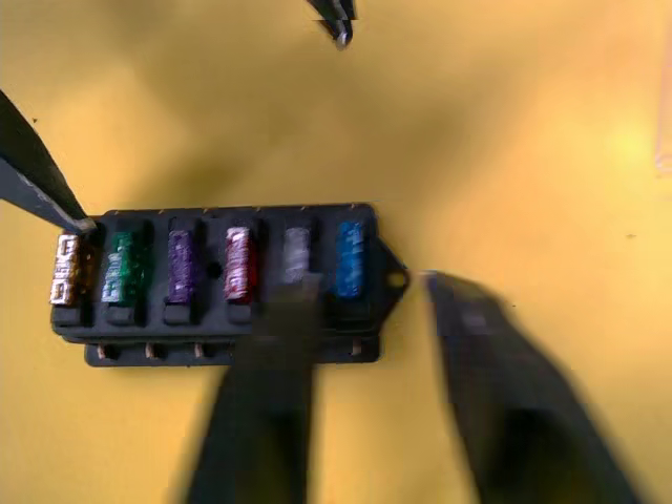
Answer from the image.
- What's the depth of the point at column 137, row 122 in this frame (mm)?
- 158mm
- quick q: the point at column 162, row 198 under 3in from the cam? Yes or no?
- no
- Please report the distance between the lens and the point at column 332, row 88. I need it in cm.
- 15.7cm
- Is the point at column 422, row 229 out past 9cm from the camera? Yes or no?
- yes
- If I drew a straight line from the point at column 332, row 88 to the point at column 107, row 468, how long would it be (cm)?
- 15.2cm
